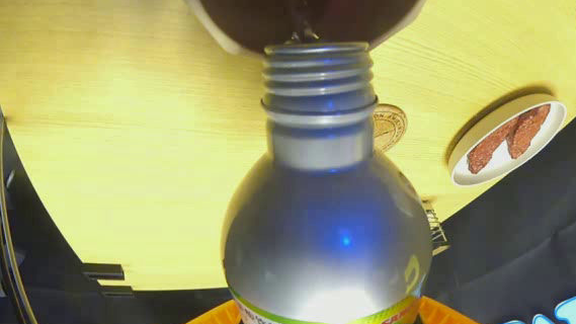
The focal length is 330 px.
1. What's the camera depth reading for the bottle located at [324, 234], in meters? Format: JSON
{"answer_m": 0.074}
2. When you look at this picture and think about how far things are from the camera, which would you say is nearer, the small round brownish disc located at [390, 125] or the small white plate located at [508, 139]? Format: JSON
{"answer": "small round brownish disc"}
3. If you measured from the camera, would point [228, 87] or point [326, 189] be closer? Format: JSON
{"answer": "point [326, 189]"}
4. How far away does the pale wooden round table located at [101, 92] sit from the point where this was shot, in meters? Format: JSON
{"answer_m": 0.235}
5. Checking: how far is point [248, 118] from my camera right now, in meters? Format: JSON
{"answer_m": 0.285}
6. What is the range offset of point [204, 233] behind point [465, 142], in meters? Format: JSON
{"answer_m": 0.071}
7. Which is at less depth: point [516, 273] or point [99, 58]? Format: JSON
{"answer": "point [99, 58]"}
